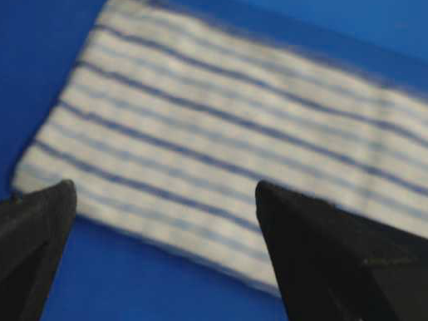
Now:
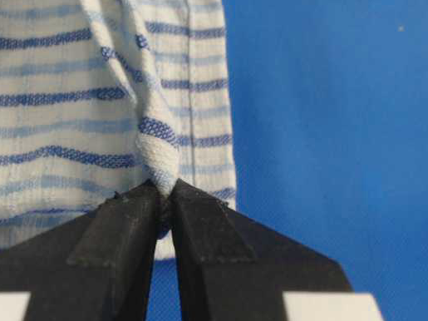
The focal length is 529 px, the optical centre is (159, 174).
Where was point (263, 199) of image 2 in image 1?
out of view
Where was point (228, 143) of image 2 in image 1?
out of view
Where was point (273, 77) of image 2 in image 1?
out of view
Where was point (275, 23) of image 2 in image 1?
out of view
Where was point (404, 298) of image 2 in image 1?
out of view
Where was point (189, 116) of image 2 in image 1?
out of view
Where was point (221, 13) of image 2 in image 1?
out of view
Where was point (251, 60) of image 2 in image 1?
out of view
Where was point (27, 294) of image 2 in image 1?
on the gripper
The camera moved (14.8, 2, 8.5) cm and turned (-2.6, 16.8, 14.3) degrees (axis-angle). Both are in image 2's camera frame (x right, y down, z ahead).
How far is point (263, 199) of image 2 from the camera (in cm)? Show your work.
Match in image 1: out of view, so can't triangulate
Estimated depth ≈ 22.7 cm
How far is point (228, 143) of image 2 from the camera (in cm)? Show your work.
Match in image 1: out of view, so can't triangulate
Estimated depth ≈ 23.0 cm
